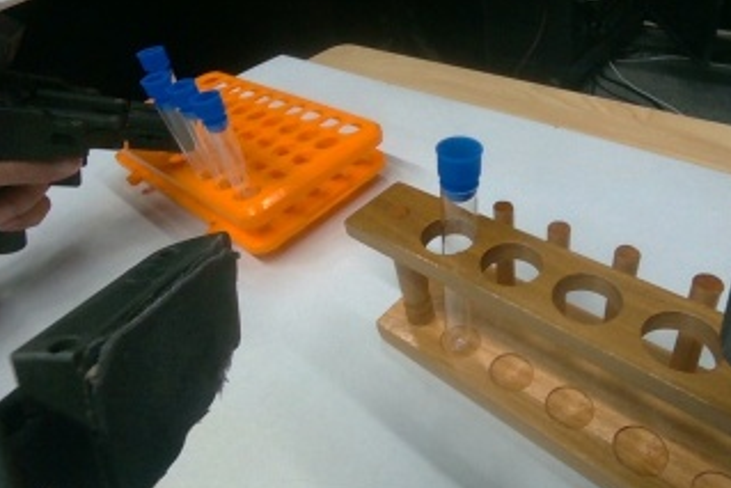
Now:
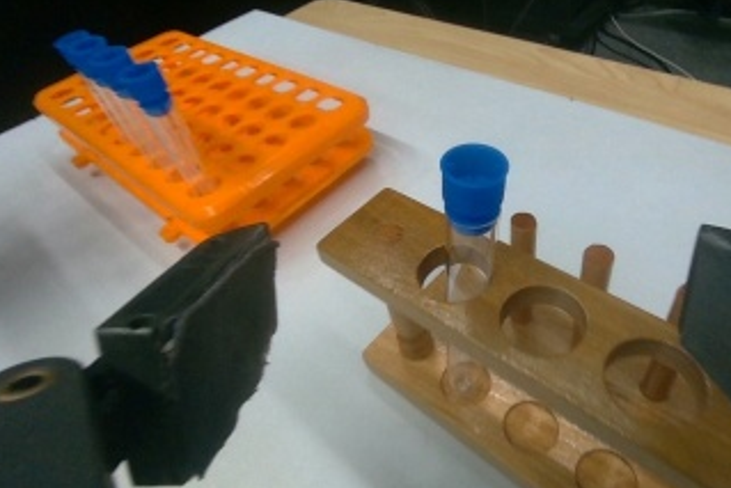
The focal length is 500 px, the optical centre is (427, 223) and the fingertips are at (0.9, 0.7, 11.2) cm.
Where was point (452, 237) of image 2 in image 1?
[445, 213]
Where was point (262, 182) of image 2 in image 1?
[292, 191]
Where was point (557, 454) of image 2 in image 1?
[532, 390]
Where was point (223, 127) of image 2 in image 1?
[258, 148]
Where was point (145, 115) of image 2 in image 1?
[206, 132]
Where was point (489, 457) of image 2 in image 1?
[478, 396]
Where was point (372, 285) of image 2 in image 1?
[387, 247]
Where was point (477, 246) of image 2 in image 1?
[464, 218]
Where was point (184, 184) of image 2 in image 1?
[231, 190]
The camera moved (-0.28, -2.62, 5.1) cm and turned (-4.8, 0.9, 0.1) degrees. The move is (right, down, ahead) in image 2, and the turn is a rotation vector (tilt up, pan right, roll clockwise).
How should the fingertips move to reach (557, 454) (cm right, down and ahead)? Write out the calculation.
In image 1: (532, 390)
Lens distortion: small
Corrected for the turn = (532, 390) rotated by (4.8, -0.9, -0.1) degrees = (522, 344)
Parallax in y = 344 - 454 = -110 px
Pixels from centre = 344 - 223 = 121 px
Depth = (focal length × move down - pixels from centre × move ahead) / parallax = (500 × (-2.62) - 121 × 5.1) / (-110) = (-1310 - 617.1) / (-110) = -1927.1 / (-110) = 17.5 cm
Right of the camera = (x - centre x) × depth / focal length = (557 - 427) × 17.5 / 500 = 4.5 cm
Down from the camera = (y - centre y) × depth / focal length = (454 - 223) × 17.5 / 500 = 8.1 cm
From the fingertips = (right, down, depth) - fingertips = (4.5, 8.1, 17.5) - (0.9, 0.7, 11.2) = (3.6, 7.4, 6.3) cm
Between the fingers? no
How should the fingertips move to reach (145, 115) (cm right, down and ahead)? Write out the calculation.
In image 1: (206, 132)
Lens distortion: small
Corrected for the turn = (206, 132) rotated by (4.8, -0.9, -0.1) degrees = (192, 88)
Parallax in x = 192 - 145 = 47 px
Pixels from centre = 192 - 427 = -235 px
Depth = (focal length × move right - pixels from centre × move ahead) / parallax = (500 × (-0.28) - (-235) × 5.1) / 47 = (-140 - (-1198.5)) / 47 = 1058.5 / 47 = 22.5 cm
Right of the camera ≈ -12.8 cm
Down from the camera ≈ -4.9 cm
From the fingertips = (right, down, depth) - fingertips = (-12.8, -4.9, 22.5) - (0.9, 0.7, 11.2) = (-13.7, -5.6, 11.3) cm
Between the fingers? no
